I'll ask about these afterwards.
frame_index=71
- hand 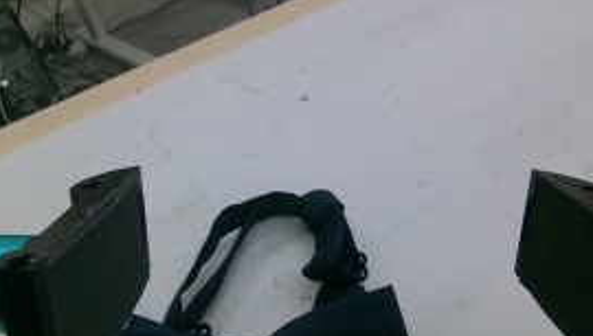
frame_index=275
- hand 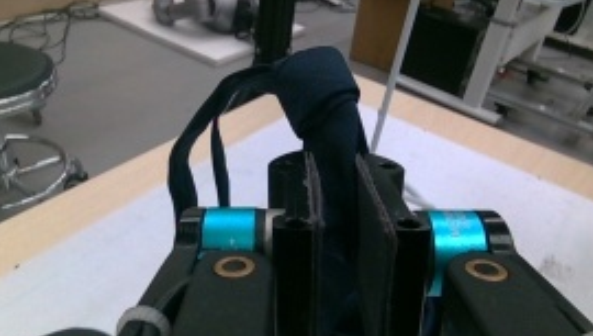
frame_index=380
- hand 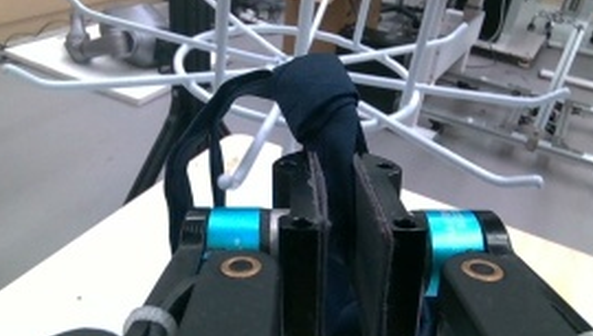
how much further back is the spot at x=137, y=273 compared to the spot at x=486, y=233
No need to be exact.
30 cm

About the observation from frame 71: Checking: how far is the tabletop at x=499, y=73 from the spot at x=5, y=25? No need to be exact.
144 cm

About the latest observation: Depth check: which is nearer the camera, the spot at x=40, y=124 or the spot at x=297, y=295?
the spot at x=297, y=295

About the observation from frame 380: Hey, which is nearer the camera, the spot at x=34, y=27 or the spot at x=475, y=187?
the spot at x=475, y=187

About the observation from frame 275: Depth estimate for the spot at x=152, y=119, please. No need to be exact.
168 cm

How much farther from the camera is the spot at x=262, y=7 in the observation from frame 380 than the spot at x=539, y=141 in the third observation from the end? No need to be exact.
292 cm

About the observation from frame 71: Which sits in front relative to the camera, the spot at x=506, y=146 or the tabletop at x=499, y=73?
the spot at x=506, y=146

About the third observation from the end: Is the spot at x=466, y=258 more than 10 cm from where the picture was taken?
yes

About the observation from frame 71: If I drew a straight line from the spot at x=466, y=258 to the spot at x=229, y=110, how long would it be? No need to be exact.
17 cm

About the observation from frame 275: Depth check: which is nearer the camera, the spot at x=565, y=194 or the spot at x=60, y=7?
the spot at x=565, y=194

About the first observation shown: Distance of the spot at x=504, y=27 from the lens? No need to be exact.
33 cm

